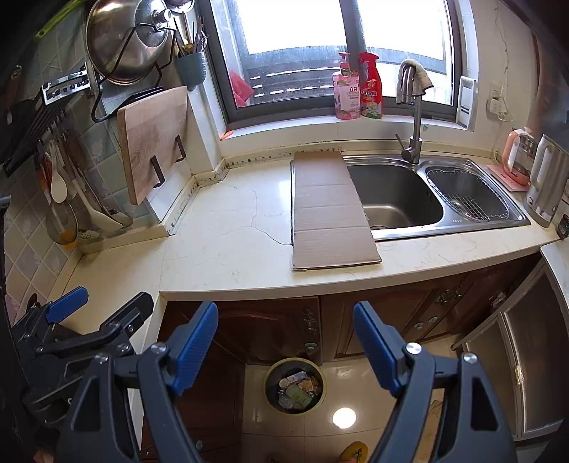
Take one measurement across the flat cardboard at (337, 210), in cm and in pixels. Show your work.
Actual span ≈ 17.0 cm
Edges: (292, 211), (363, 210)
Span in pixels = √((363 − 292)² + (211 − 210)²) = 71 px
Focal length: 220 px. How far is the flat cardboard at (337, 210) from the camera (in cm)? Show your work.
Depth = focal length × actual span / span in pixels = 220 × 17.0 / 71 = 52.7 cm
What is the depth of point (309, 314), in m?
0.460
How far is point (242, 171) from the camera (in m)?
0.739
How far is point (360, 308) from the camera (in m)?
0.108
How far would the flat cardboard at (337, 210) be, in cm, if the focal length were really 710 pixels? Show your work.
Depth = focal length × actual span / span in pixels = 710 × 17.0 / 71 = 170.0 cm
